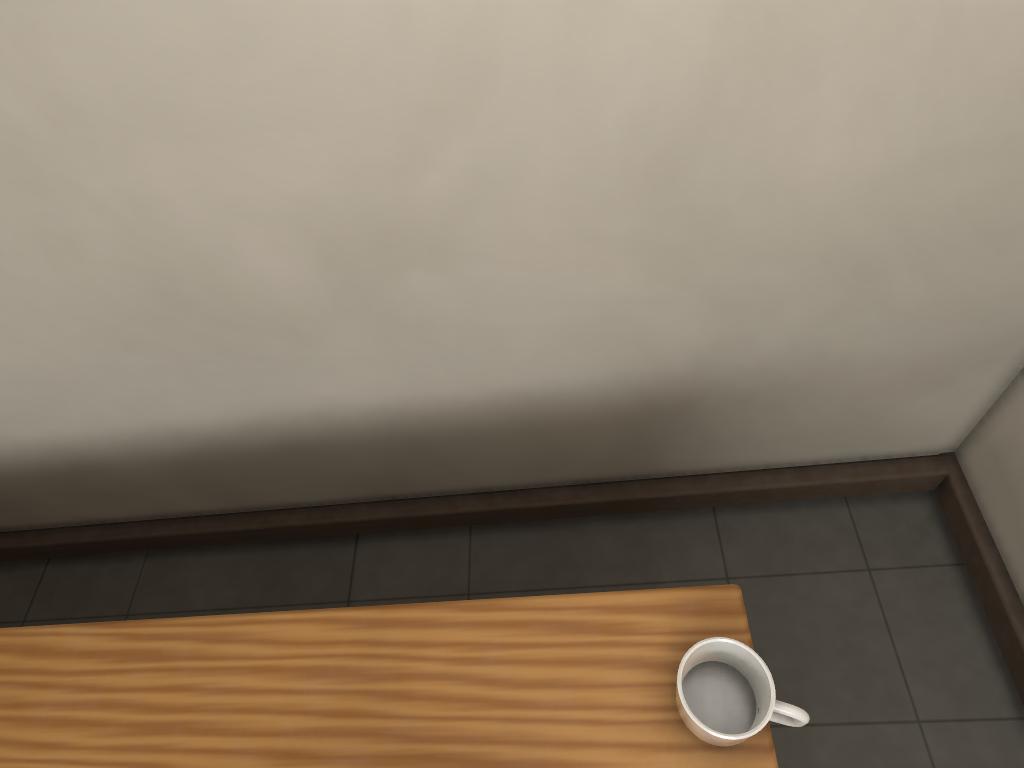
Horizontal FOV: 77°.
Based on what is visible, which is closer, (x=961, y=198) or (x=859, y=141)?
(x=859, y=141)

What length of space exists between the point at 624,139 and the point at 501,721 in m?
0.677

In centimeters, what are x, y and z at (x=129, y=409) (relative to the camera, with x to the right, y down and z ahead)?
(-72.6, 4.8, 122.1)

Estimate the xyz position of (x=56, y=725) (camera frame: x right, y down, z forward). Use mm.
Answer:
(-565, 423, 797)

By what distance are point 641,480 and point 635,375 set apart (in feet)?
1.365

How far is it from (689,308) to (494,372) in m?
0.348

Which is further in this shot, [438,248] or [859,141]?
[438,248]

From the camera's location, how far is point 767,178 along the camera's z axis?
2.616 feet

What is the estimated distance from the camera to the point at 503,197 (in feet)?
2.683

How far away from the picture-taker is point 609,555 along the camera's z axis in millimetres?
1528

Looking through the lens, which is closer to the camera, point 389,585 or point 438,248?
point 438,248

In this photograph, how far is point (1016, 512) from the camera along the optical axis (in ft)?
3.922

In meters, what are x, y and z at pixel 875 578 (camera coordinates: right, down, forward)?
(0.791, 0.423, 1.400)

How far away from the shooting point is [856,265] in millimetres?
923

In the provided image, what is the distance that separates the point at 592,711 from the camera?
27.73 inches

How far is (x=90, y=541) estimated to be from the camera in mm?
1644

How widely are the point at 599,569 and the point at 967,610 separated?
0.762m

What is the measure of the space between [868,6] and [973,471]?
1.068 m

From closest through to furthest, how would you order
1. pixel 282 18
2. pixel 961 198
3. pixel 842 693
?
1. pixel 282 18
2. pixel 961 198
3. pixel 842 693

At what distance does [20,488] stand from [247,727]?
112.6 centimetres

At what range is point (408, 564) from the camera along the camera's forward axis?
1601mm

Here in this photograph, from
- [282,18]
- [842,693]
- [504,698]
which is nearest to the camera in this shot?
[282,18]

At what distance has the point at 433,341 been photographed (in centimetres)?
105.8
